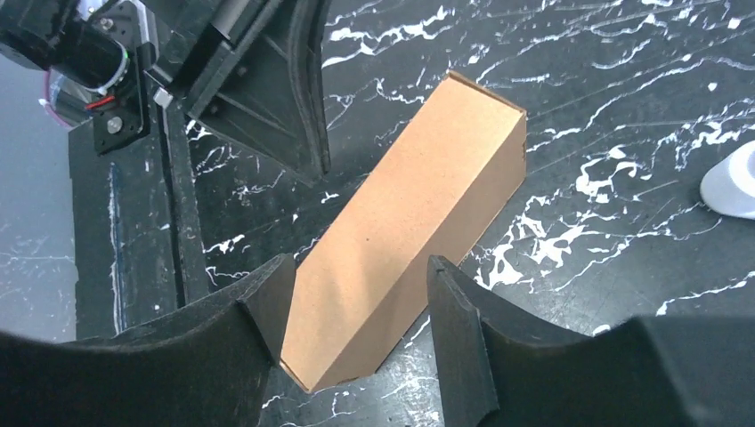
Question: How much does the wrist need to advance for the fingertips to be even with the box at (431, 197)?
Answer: 5.4cm.

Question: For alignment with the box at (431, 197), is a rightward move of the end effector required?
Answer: Yes.

